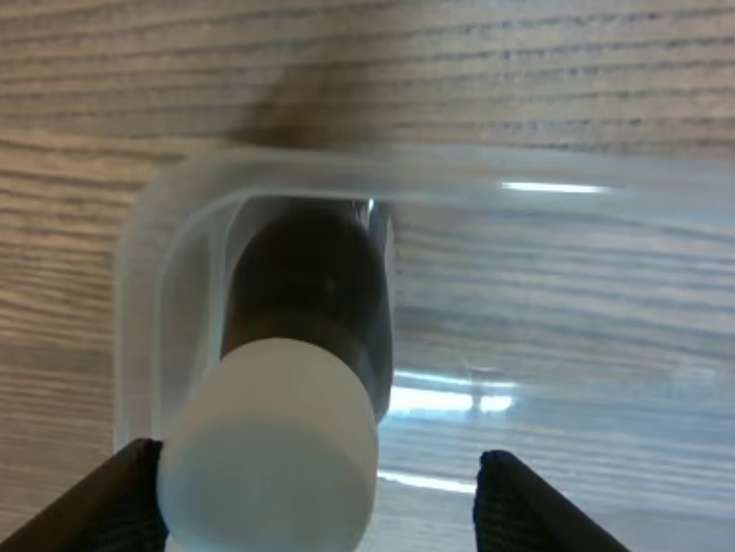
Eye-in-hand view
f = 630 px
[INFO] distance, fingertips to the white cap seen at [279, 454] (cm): 2.1
